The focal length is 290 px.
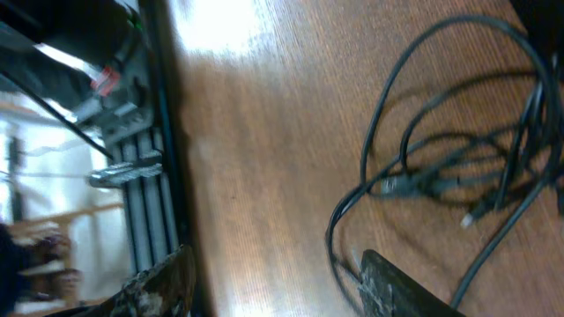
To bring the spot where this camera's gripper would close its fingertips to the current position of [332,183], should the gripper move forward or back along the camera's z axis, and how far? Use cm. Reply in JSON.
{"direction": "forward", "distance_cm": 11.6}

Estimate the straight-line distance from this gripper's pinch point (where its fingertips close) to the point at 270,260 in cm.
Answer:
13.7

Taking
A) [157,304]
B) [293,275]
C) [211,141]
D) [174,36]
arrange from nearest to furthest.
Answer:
[157,304], [293,275], [211,141], [174,36]

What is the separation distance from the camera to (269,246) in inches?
8.88

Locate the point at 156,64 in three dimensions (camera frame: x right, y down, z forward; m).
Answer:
(-0.121, -0.091, 0.279)

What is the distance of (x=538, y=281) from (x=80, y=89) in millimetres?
381

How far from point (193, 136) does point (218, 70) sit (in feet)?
0.214

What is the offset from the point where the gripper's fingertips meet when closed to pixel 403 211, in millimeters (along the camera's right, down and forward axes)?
(83, 1, 95)

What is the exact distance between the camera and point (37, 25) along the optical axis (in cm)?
20.3

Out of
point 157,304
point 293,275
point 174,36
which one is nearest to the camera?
point 157,304

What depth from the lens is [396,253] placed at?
189 millimetres

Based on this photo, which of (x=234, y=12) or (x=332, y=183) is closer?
(x=332, y=183)

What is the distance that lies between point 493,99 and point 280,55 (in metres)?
0.156

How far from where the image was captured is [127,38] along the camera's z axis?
26.3 cm

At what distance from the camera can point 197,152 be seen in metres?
0.264

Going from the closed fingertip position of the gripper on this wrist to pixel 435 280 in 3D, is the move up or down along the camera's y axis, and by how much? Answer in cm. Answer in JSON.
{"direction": "down", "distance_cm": 4.2}

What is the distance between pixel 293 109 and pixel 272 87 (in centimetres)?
2.8

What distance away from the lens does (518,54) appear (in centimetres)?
17.5

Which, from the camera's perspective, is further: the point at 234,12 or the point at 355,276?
the point at 234,12

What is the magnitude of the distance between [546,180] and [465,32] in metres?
0.104

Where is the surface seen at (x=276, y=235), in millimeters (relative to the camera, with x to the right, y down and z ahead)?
(-3, 61, 224)

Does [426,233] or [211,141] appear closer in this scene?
[426,233]

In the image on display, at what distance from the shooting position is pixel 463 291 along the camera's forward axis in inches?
6.76

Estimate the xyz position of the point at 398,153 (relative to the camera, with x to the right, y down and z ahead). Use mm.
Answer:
(82, -3, 195)

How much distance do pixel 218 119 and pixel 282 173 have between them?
8.1cm

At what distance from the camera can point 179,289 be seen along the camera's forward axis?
8.1 cm

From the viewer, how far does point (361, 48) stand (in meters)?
0.214
